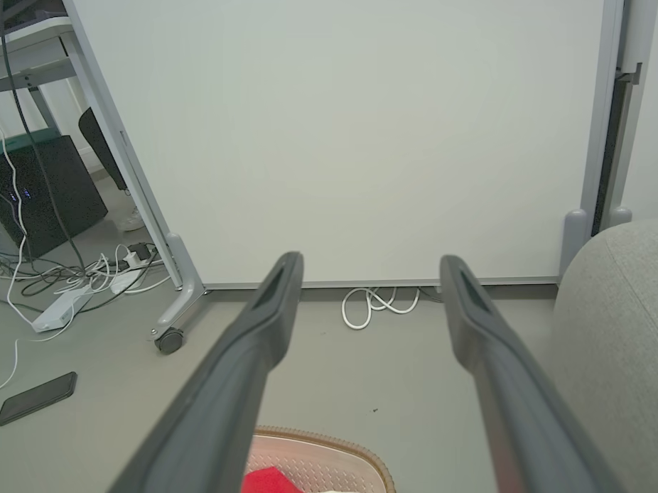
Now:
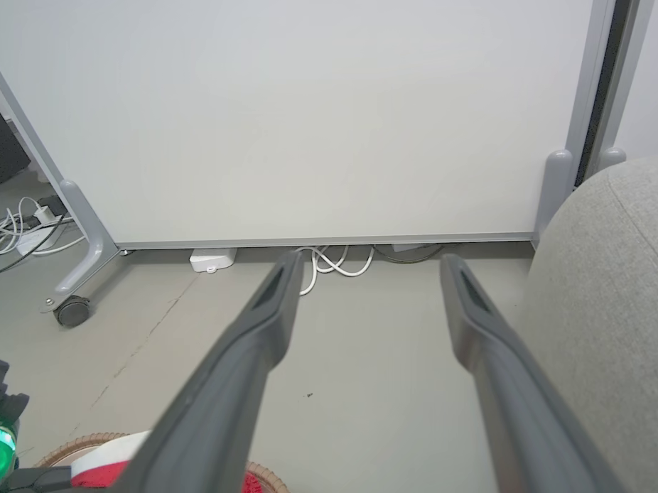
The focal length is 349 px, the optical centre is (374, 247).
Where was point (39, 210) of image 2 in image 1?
[129, 255]
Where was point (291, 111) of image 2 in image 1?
[359, 182]
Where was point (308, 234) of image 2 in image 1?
[362, 276]
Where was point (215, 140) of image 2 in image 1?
[297, 203]
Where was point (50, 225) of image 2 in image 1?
[138, 268]
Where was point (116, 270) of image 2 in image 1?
[200, 306]
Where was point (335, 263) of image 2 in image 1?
[386, 302]
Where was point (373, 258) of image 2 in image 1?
[419, 298]
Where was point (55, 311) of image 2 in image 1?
[157, 340]
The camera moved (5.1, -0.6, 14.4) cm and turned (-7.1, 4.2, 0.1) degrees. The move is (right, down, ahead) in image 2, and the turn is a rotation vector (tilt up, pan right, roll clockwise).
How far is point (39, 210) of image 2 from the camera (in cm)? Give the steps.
Same point in image 1: (129, 255)
Lens distortion: too large to triangulate
Depth by eye ~ 105.8 cm
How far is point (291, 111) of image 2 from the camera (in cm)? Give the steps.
Same point in image 1: (359, 182)
Lens distortion: small
With the camera's turn undone = (359, 182) rotated by (7.1, -4.2, -0.1) degrees = (332, 135)
Parallax in x = 332 - 291 = 41 px
Pixels from centre = 332 - 374 = -42 px
Depth = (focal length * move right - pixels from centre * move ahead) / parallax = (349 * 5.1 - (-42) * 14.4) / 41 = (1779.9 - (-604.8)) / 41 = 2384.7 / 41 = 58.2 cm
